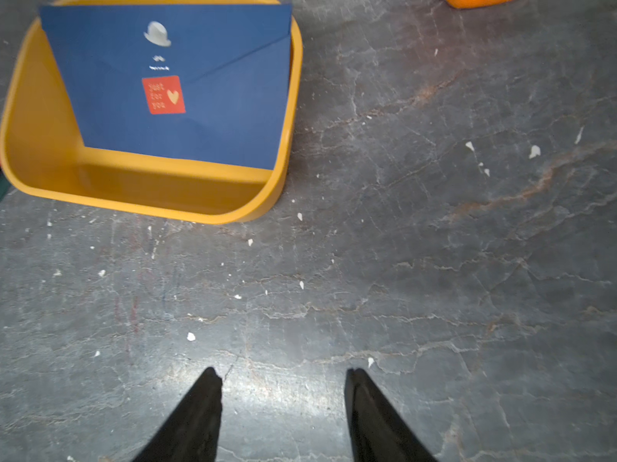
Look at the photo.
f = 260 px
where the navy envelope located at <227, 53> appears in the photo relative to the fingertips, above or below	above
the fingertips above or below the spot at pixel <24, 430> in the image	above
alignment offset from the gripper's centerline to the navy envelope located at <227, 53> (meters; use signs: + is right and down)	(-0.045, -0.111)
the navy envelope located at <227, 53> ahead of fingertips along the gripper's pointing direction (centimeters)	15.6
